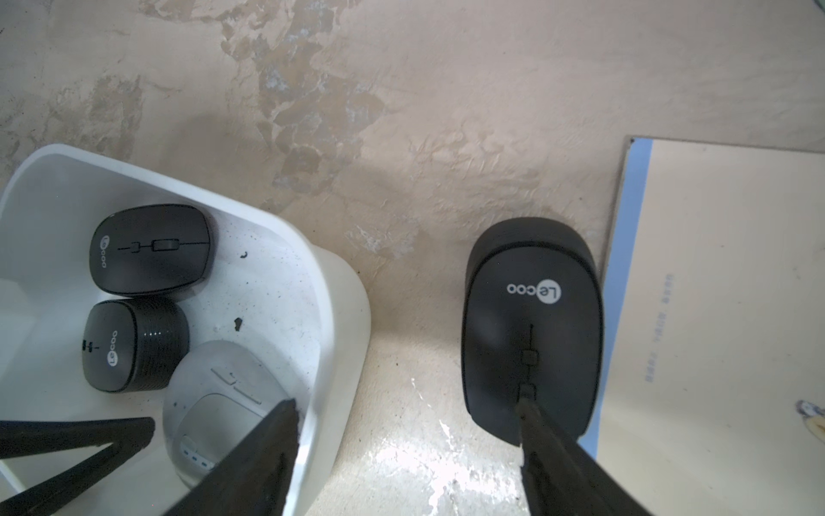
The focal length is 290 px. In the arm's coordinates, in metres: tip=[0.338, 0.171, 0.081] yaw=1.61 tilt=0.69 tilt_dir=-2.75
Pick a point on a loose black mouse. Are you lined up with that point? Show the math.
Loose black mouse: at (531, 313)
Going straight down, the gripper lands at: (442, 376)
Error right in the picture ≈ 0.043 m
Error up in the picture ≈ 0.032 m
Picture right, in the arm's axes = (cos(yaw), sin(yaw)) = (cos(1.61), sin(1.61)) = (-0.039, 0.999)
Picture up, in the arm's axes = (-sin(yaw), cos(yaw)) = (-0.999, -0.039)
Move = error right * picture right + error up * picture up = 0.043 * (-0.039, 0.999) + 0.032 * (-0.999, -0.039) = (-0.034, 0.042) m
Goal = tip + move = (0.338, 0.171) + (-0.034, 0.042) = (0.304, 0.213) m
Length of the move = sqrt((-0.034)^2 + 0.042^2) = 0.054 m
Lined up (within 0.02 m)? 0.054 >= 0.02, so no
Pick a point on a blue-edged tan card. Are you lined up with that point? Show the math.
Blue-edged tan card: at (723, 313)
Going straight down, the gripper lands at: (442, 376)
Error right in the picture ≈ 0.123 m
Error up in the picture ≈ 0.033 m
Picture right, in the arm's axes = (cos(yaw), sin(yaw)) = (cos(1.61), sin(1.61)) = (-0.039, 0.999)
Picture up, in the arm's axes = (-sin(yaw), cos(yaw)) = (-0.999, -0.039)
Move = error right * picture right + error up * picture up = 0.123 * (-0.039, 0.999) + 0.033 * (-0.999, -0.039) = (-0.038, 0.122) m
Goal = tip + move = (0.338, 0.171) + (-0.038, 0.122) = (0.300, 0.293) m
Length of the move = sqrt((-0.038)^2 + 0.122^2) = 0.128 m
Lined up (within 0.02 m)? 0.128 >= 0.02, so no
